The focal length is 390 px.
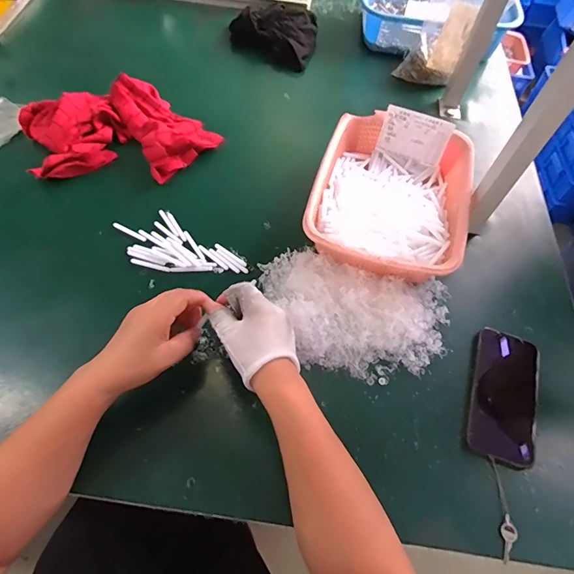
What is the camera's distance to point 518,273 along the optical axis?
606 millimetres

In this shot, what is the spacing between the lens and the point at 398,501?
1.401ft

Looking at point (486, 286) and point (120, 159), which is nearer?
point (486, 286)

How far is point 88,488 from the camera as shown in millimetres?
411

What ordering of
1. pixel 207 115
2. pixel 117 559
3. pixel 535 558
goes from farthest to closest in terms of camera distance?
1. pixel 207 115
2. pixel 117 559
3. pixel 535 558

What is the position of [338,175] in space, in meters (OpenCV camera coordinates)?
(0.081, -0.176, 0.617)

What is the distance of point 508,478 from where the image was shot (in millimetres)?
439

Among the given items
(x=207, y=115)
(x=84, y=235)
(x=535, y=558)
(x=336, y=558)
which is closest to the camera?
(x=336, y=558)

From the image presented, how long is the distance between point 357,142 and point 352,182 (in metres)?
0.110

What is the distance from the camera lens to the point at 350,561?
34.4 cm

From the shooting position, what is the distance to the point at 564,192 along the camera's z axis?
1.492 metres

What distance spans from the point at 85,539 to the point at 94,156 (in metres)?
0.552

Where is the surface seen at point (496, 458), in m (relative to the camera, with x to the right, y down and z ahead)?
(0.239, 0.196, 0.444)

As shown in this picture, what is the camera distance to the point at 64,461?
1.271ft

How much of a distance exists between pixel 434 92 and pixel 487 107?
0.118m

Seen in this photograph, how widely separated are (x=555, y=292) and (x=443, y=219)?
0.660 ft

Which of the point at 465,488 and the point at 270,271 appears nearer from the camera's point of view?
the point at 465,488

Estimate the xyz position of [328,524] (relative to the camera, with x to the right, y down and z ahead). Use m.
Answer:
(0.039, 0.222, 0.364)

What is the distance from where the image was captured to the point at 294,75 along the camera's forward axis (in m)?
0.824

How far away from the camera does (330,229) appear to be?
21.59 inches

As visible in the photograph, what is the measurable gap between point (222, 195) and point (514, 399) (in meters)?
0.548

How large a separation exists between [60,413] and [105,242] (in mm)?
273
